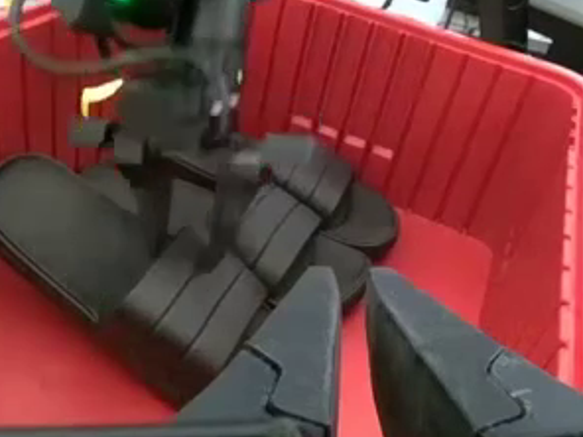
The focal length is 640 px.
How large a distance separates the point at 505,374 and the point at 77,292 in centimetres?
40.6

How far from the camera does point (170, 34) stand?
0.409 meters

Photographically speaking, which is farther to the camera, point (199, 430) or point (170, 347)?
point (170, 347)

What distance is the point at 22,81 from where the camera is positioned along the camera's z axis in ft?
1.523

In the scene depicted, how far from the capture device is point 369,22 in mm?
590

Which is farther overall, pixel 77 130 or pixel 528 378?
pixel 77 130

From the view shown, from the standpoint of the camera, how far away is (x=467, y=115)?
0.595 meters

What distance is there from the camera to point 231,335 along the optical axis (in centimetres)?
44.4

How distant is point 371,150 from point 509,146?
134 mm

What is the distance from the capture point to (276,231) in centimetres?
51.8

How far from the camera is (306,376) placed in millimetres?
69

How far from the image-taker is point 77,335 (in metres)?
0.471

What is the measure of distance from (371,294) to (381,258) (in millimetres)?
500

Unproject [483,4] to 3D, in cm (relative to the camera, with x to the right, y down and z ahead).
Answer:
(19.9, -22.2, 64.6)

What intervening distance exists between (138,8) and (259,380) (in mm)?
361

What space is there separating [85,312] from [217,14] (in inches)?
8.57

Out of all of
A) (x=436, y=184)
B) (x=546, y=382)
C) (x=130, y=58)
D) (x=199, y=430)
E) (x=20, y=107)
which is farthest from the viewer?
(x=436, y=184)

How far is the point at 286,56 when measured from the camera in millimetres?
634

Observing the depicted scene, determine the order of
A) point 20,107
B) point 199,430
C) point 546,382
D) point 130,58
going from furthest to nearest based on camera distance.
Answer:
point 20,107, point 130,58, point 546,382, point 199,430

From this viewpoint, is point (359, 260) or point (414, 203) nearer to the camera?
point (359, 260)

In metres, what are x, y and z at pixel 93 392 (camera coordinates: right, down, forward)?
(-0.134, 0.118, 0.440)

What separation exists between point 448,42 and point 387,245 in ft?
0.637

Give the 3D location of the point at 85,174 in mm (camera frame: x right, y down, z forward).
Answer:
(-181, -39, 560)
